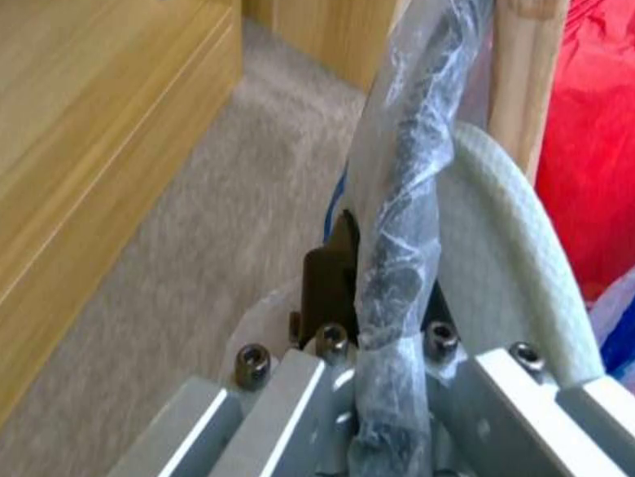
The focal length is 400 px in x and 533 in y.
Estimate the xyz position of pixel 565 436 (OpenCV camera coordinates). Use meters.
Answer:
(0.044, 0.026, 0.069)

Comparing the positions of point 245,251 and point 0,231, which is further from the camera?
point 245,251

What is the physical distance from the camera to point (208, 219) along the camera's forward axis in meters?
0.440

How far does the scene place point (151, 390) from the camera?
1.179 feet

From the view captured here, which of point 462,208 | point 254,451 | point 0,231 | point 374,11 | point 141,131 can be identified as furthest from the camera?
point 374,11

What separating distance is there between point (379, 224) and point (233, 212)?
14.22 inches

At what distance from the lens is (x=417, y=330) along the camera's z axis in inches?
3.98

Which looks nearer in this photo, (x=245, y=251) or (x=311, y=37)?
(x=245, y=251)

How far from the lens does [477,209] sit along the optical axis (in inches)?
4.75

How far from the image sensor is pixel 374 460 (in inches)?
3.52

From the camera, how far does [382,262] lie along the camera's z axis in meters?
0.105

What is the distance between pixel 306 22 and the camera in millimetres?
539

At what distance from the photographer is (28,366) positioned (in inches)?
13.10

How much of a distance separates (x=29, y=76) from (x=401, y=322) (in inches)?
16.06

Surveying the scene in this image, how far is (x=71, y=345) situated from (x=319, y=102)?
360mm

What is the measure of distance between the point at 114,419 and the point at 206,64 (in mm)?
284

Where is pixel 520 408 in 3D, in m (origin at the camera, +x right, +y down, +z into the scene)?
(0.039, 0.024, 0.074)

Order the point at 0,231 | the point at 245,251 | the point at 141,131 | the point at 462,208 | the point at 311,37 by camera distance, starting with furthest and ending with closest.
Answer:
the point at 311,37, the point at 245,251, the point at 141,131, the point at 0,231, the point at 462,208

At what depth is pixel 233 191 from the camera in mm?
460

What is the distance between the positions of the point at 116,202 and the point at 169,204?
2.86 inches

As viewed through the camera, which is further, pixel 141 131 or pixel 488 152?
pixel 141 131

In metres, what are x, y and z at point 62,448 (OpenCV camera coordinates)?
(-0.216, 0.133, 0.330)

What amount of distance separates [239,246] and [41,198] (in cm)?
18.2
